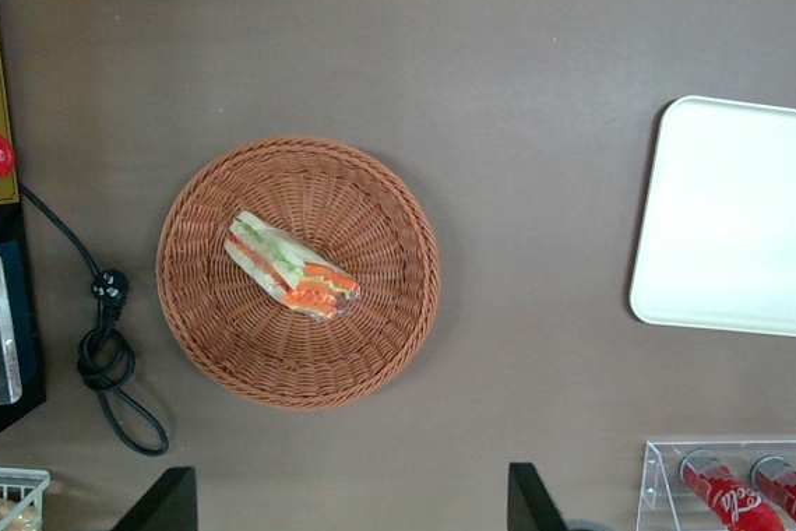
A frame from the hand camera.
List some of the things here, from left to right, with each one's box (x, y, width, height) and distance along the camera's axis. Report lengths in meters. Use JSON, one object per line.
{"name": "black power cord", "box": [20, 183, 149, 274], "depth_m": 0.569}
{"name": "round wicker basket", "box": [156, 137, 284, 272], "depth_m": 0.590}
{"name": "wrapped sandwich", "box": [225, 211, 135, 109], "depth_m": 0.499}

